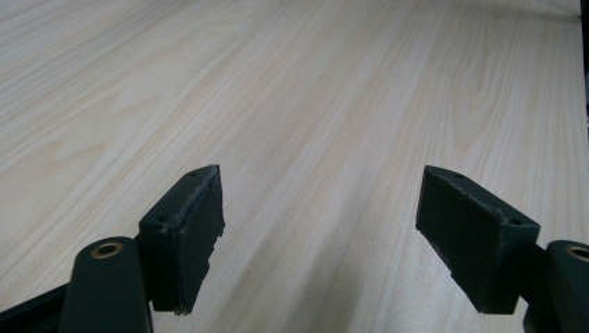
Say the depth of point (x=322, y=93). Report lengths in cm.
Roughly 18.6 cm.

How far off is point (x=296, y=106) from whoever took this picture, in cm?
Looks like 17.9 cm.

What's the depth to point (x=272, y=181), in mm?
150 mm from the camera.

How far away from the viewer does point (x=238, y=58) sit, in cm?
That's 19.8 cm.

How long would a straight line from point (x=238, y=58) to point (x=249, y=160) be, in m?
Roughly 0.081 m.

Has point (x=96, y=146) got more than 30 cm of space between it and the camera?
No.

